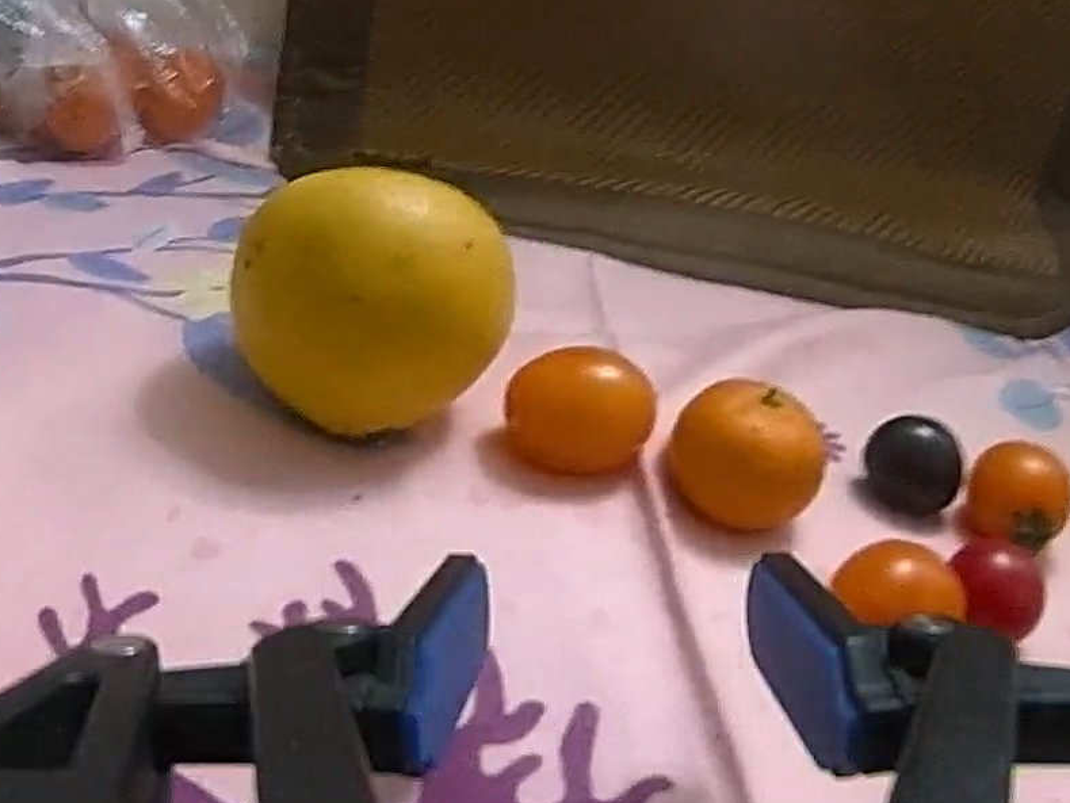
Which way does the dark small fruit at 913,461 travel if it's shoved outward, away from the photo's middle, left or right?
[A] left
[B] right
B
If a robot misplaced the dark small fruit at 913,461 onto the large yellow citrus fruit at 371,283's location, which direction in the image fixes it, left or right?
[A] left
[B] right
B
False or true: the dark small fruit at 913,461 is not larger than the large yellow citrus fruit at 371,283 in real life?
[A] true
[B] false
A
